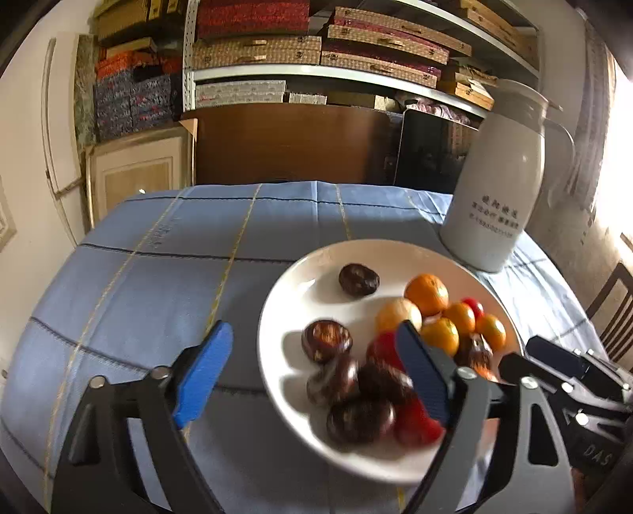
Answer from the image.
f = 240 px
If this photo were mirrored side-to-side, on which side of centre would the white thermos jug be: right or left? left
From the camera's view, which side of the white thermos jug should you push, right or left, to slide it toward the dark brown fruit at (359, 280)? right
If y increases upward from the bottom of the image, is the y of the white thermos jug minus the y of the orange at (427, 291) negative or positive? positive
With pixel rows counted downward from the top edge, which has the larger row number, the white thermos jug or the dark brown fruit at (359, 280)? the dark brown fruit
